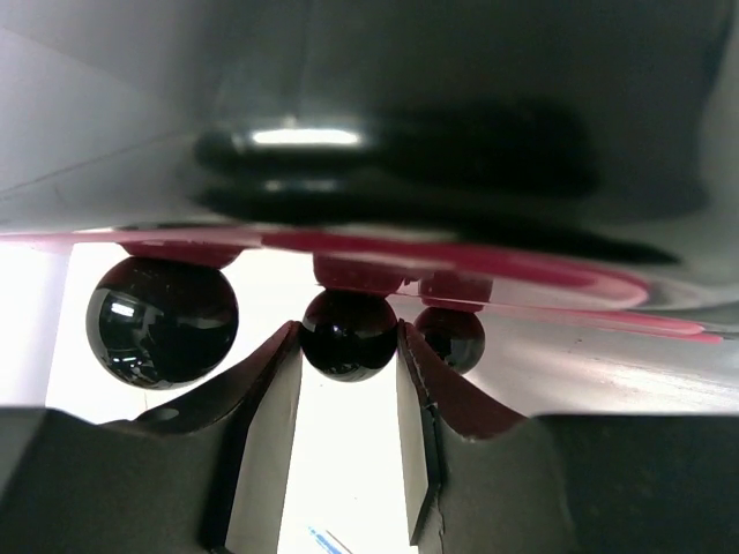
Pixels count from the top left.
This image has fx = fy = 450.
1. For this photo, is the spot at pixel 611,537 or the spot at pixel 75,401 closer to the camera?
spot at pixel 611,537
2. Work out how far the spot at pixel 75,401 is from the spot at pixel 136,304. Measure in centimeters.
57.8
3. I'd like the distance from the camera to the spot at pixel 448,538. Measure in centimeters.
7.0
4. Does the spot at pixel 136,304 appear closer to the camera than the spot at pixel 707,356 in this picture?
Yes
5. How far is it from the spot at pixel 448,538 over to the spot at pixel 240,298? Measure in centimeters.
29.9
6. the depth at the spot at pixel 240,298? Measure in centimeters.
34.6
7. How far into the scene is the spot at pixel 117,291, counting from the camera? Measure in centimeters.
8.9
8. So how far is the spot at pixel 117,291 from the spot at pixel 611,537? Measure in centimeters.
9.0
